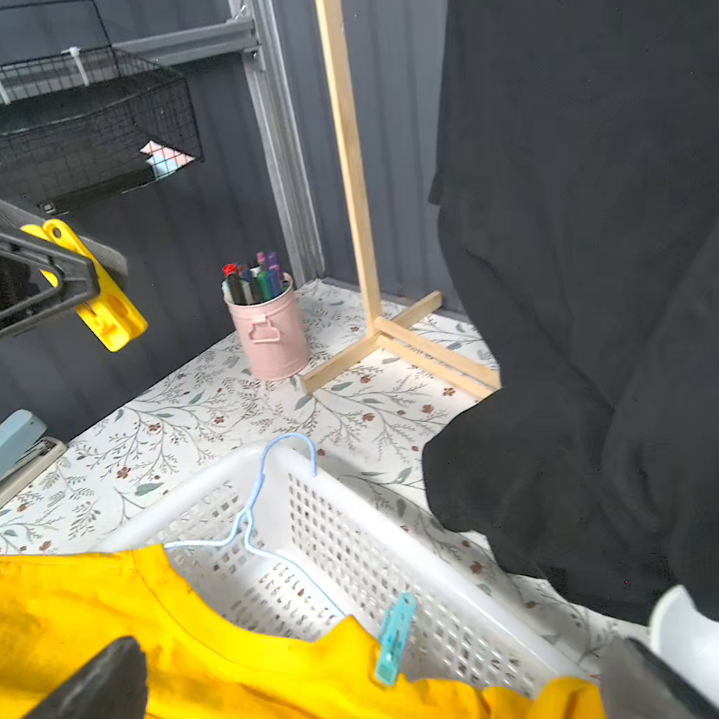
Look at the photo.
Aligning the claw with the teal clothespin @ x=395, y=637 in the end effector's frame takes 0.8 cm to the right and 17.7 cm down.
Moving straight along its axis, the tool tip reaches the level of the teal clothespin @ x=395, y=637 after 14.4 cm.
